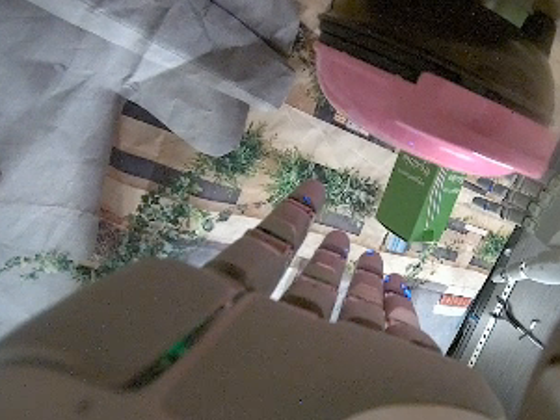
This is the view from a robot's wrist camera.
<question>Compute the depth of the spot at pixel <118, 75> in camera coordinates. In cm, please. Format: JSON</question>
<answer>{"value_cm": 69}</answer>
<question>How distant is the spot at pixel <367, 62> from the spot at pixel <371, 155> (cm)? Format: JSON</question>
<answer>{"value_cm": 71}</answer>
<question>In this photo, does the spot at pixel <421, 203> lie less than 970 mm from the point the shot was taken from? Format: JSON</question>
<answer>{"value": true}</answer>
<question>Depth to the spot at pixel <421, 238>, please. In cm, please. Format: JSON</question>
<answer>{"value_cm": 48}</answer>
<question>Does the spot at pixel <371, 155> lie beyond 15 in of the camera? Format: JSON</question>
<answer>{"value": true}</answer>
